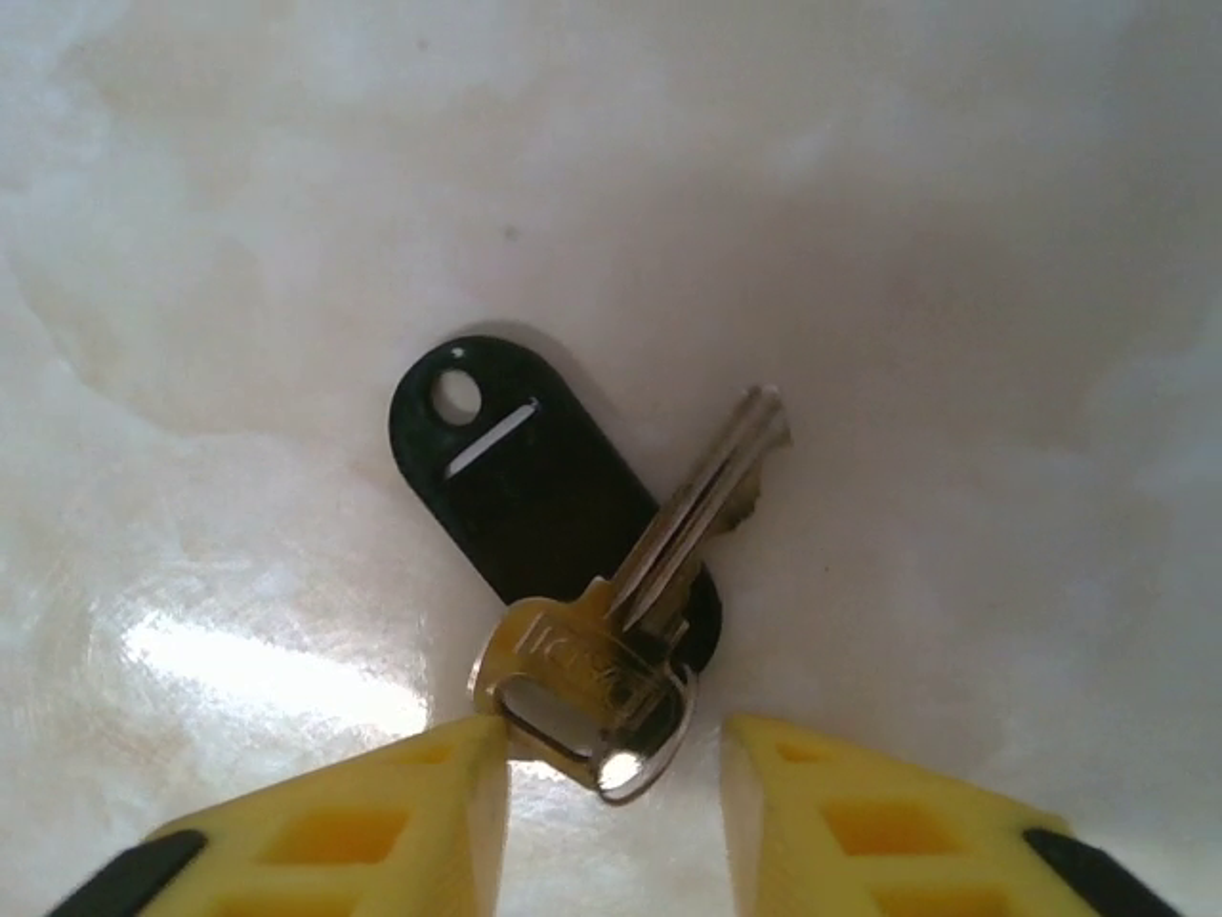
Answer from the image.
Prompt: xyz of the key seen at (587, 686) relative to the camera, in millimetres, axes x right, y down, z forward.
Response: [-3, 26, 87]

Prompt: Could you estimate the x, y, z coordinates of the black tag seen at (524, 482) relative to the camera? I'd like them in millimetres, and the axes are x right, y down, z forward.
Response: [-10, 2, 86]

